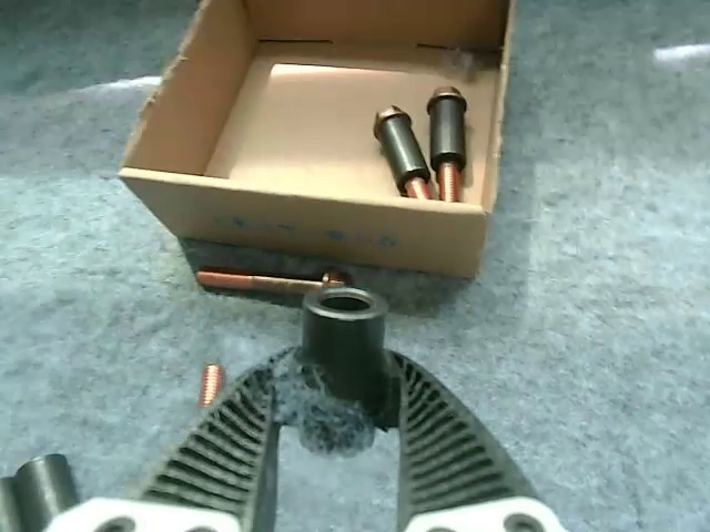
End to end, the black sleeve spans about 2.5 cm.
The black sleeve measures 1.7 cm across.
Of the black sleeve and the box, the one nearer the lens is the black sleeve.
